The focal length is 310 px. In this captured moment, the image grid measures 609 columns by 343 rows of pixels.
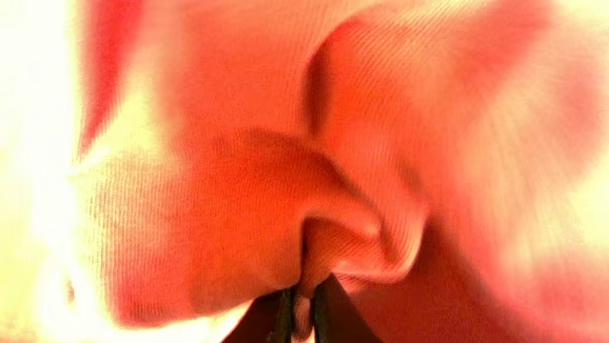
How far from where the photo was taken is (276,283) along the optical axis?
3.12 inches

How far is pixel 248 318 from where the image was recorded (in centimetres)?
6.2

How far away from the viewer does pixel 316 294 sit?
76 mm
